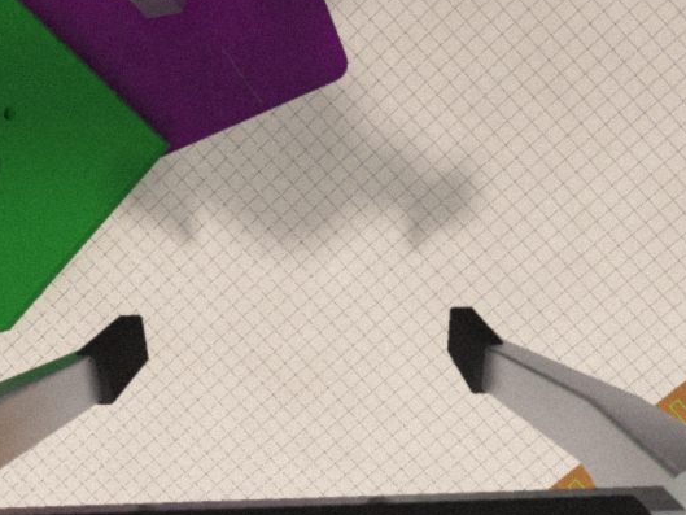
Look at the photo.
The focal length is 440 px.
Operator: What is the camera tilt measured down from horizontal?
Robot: Approx. 87°.
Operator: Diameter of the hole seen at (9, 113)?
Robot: Approx. 0.7 centimetres.
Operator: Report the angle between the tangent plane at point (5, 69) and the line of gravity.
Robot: Approx. 90°.
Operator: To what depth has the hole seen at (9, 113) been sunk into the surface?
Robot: Approx. 0.3 centimetres.
